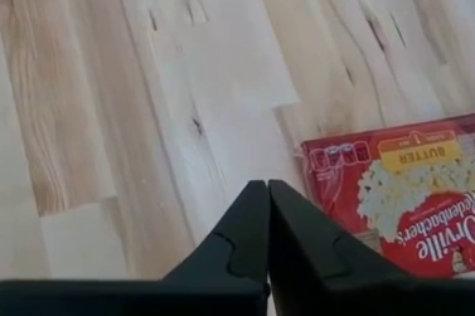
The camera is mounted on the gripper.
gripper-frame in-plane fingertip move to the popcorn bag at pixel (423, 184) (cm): right 12.1, then down 7.5
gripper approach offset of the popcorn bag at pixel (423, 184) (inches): 5.7
